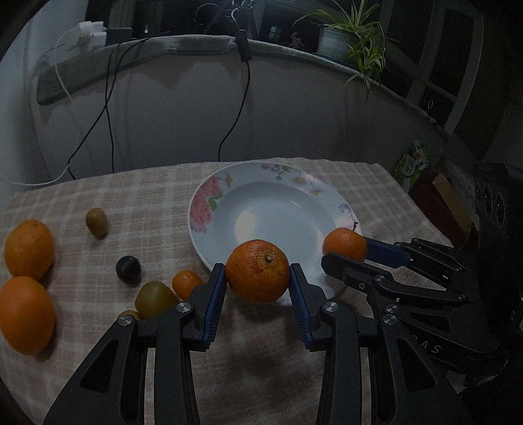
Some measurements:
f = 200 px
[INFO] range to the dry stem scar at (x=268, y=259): 10.5 cm
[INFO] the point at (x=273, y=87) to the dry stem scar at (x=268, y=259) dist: 39.5 cm
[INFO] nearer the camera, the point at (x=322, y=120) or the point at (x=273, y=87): the point at (x=273, y=87)
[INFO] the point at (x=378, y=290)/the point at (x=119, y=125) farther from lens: the point at (x=119, y=125)
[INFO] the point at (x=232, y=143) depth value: 44.4 cm
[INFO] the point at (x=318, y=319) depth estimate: 7.2 cm
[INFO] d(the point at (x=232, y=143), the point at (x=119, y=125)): 26.5 cm
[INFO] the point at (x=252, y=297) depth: 10.0 cm
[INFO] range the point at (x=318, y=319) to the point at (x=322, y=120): 50.6 cm
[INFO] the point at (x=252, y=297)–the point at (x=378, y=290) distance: 7.3 cm
